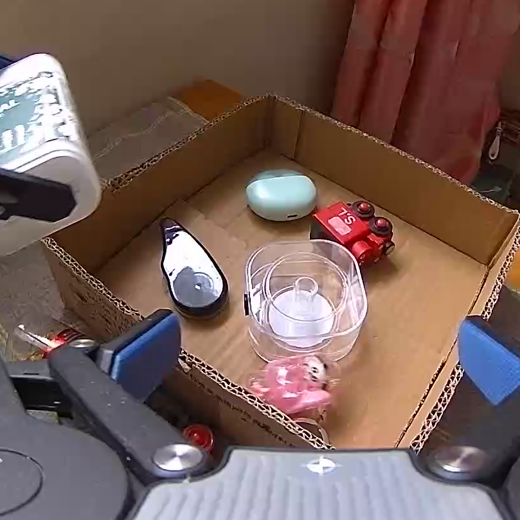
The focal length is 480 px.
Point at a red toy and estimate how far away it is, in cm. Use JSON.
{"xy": [353, 231], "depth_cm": 35.7}
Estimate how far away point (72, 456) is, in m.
0.05
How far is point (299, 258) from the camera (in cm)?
31.8
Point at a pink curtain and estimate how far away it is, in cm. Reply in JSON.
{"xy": [434, 38], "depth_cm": 73.1}
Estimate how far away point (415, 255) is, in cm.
39.4
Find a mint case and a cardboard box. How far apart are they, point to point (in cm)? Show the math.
Mint case: at (281, 193), depth ≈ 38.4 cm
Cardboard box: at (402, 160), depth ≈ 39.3 cm
Difference in the image plane ≈ 10.3 cm
Depth difference = 39.3 - 38.4 = 0.9 cm
Straight-line distance = √(difference in the image plane² + depth difference²) = √(10.3² + 0.9²) = 10.3 cm
